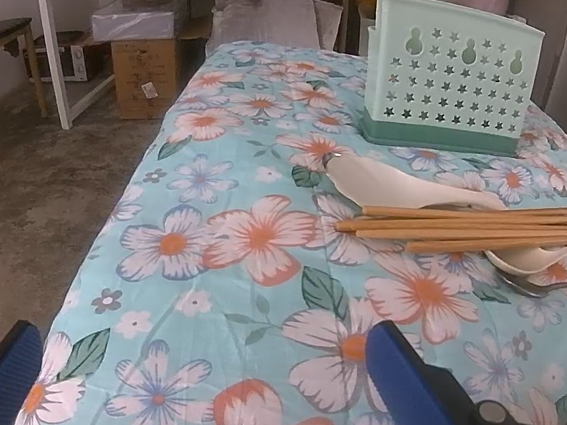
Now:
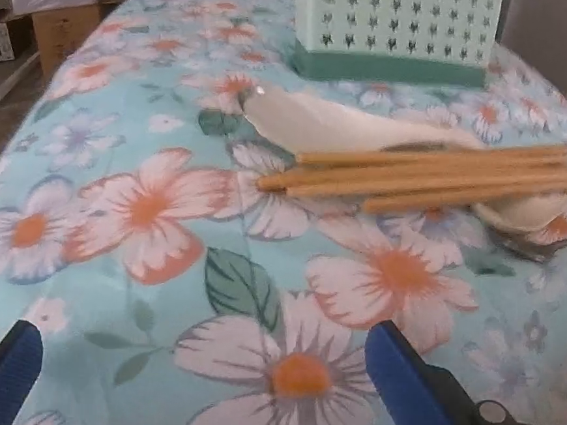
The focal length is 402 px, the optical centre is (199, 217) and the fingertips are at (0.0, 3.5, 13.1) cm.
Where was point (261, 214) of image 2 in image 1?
[337, 247]
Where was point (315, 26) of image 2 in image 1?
[381, 100]
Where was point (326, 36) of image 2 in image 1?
[389, 109]
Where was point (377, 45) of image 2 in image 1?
[429, 118]
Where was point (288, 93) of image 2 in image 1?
[357, 156]
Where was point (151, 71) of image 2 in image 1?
[253, 128]
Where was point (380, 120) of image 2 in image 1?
[424, 184]
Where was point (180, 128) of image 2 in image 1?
[280, 180]
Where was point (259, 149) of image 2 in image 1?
[335, 200]
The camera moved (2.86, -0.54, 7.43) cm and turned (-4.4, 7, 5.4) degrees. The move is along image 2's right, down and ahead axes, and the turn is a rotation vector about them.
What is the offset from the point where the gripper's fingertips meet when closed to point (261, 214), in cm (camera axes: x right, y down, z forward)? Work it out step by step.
Match in image 1: (337, 247)
Lens distortion: too large to triangulate
Estimated depth ≈ 15.9 cm
Right of the camera = (x - centre x) · depth / focal length = (261 - 199) · 15.9 / 402 = 2.5 cm
Down from the camera = (y - centre y) · depth / focal length = (214 - 217) · 15.9 / 402 = -0.1 cm
From the fingertips = (right, down, depth) - fingertips = (2.5, -0.1, 15.9) - (0.0, 3.5, 13.1) = (2.5, -3.6, 2.8) cm
Between the fingers? no
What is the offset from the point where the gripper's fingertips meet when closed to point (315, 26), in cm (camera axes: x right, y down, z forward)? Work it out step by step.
Match in image 1: (381, 100)
Lens distortion: too large to triangulate
Estimated depth ≈ 26.0 cm
Right of the camera ≈ 8.5 cm
Down from the camera ≈ -13.9 cm
From the fingertips = (right, down, depth) - fingertips = (8.5, -13.9, 26.0) - (0.0, 3.5, 13.1) = (8.5, -17.4, 12.9) cm
Between the fingers? no
